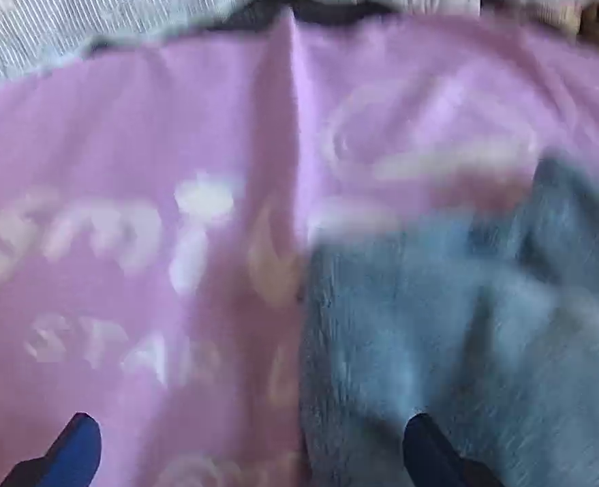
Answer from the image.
Is the point at 133,62 nearer the camera than the point at 428,436 is? No
How far away from the viewer does the point at 75,176 sit? 23.4 cm
Give the depth of the point at 184,364 relative to the camera. 15.2 cm
Let me know the depth of the point at 170,352. 15.4 cm
Say the depth of the point at 353,220. 21.1 cm
Camera distance of the point at 9,365? 14.0 cm
Say how far the point at 9,365 is from the point at 184,364. 7.7 cm
